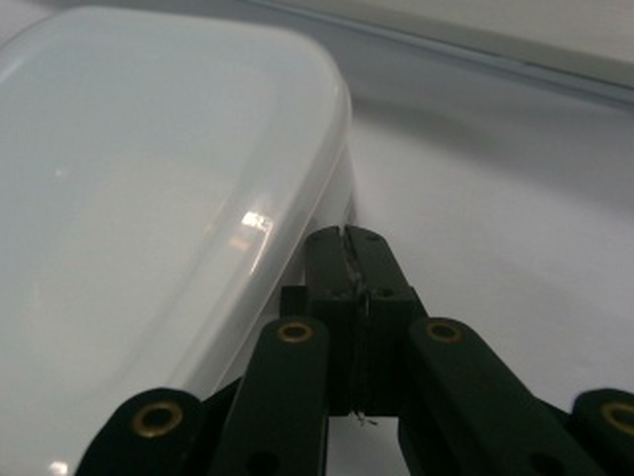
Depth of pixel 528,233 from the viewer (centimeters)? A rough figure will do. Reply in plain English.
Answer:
Pixel 528,233 lies at roughly 14 centimeters from the camera.
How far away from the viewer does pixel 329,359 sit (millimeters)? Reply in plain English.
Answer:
Along the camera's viewing axis, pixel 329,359 is 70 millimeters out.
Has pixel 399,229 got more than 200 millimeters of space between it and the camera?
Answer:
no
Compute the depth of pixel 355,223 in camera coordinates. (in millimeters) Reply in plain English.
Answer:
Measured from the camera, pixel 355,223 is 154 millimeters away.
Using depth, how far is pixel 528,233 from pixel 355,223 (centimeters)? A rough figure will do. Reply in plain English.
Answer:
The distance separating pixel 528,233 and pixel 355,223 is roughly 6 centimeters.
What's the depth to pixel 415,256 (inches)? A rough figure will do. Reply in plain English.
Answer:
Seen from the camera, pixel 415,256 lies at a depth of 6 inches.
